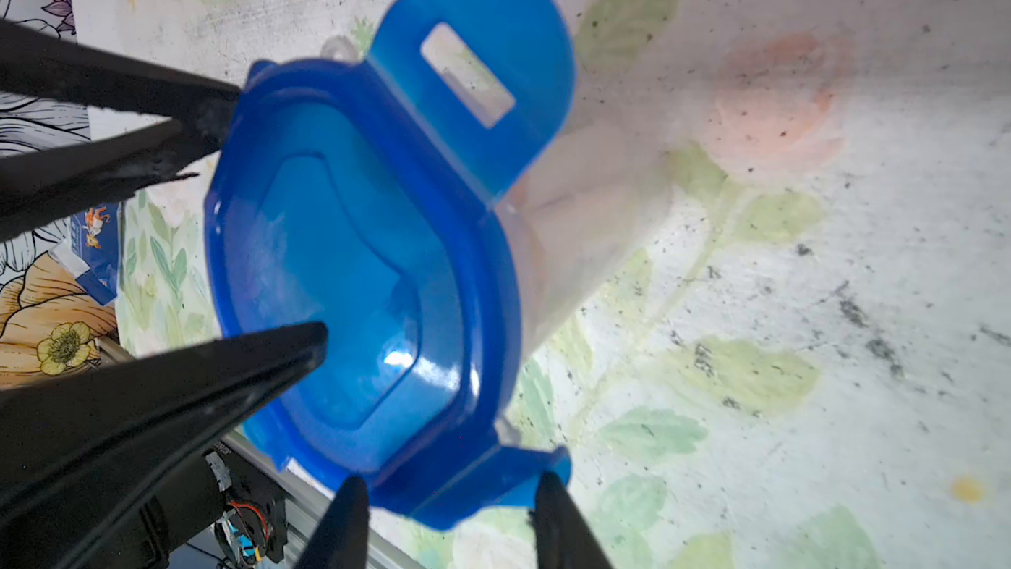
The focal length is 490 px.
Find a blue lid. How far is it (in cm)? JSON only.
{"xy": [366, 173], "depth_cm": 9.7}
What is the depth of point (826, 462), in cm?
18.4
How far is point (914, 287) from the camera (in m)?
0.161
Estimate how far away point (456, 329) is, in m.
0.091
